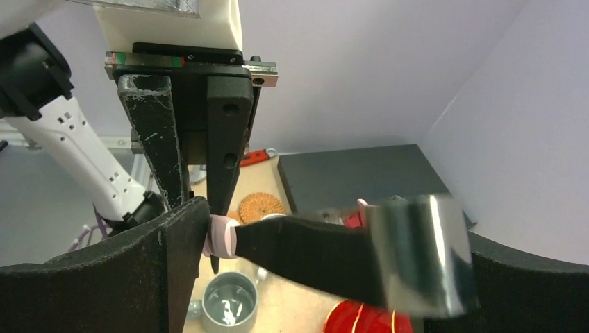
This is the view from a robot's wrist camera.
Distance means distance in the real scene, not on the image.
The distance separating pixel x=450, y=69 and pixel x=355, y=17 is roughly thirty-one centimetres.
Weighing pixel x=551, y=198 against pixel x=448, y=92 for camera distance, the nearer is pixel x=551, y=198.
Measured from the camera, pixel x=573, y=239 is fifty-six centimetres away.
